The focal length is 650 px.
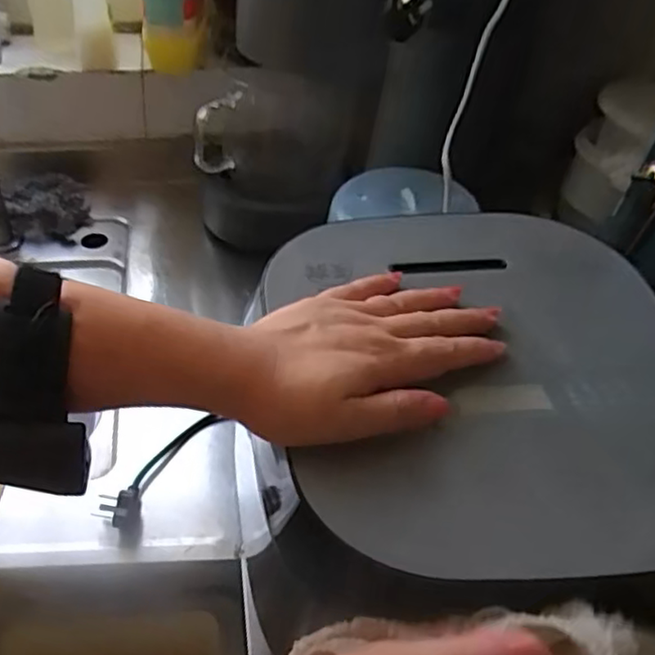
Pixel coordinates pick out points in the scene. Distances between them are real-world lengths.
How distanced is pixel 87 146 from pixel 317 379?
0.667 metres

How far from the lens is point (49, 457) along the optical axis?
0.284m

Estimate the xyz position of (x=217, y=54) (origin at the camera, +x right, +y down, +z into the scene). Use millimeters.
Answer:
(-142, -309, 866)

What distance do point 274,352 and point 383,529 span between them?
0.103 meters

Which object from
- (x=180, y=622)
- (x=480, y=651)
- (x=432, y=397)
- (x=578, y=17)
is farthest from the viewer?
(x=578, y=17)

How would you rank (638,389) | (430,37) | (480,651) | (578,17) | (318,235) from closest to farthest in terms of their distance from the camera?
(480,651) → (638,389) → (318,235) → (430,37) → (578,17)

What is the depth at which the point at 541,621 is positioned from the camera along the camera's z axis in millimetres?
267

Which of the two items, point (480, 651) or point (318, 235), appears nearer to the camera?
point (480, 651)

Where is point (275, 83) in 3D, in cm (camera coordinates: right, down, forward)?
(-6.4, -23.9, 76.1)

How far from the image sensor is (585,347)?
16.42 inches

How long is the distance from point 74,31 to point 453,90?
462 millimetres

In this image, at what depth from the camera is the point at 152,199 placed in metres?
0.886

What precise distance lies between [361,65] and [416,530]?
19.73 inches

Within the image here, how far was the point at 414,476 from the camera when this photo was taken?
33.1 centimetres

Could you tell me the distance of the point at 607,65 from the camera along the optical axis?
819 mm

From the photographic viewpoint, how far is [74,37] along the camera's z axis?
0.850m

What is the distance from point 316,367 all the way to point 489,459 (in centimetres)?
10.0

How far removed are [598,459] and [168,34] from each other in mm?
664

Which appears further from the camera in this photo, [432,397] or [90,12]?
[90,12]

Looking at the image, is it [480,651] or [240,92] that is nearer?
[480,651]

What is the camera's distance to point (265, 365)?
0.326 m

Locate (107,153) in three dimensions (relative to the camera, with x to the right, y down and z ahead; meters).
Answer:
(-0.290, -0.213, 0.875)

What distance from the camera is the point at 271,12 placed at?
2.242 ft
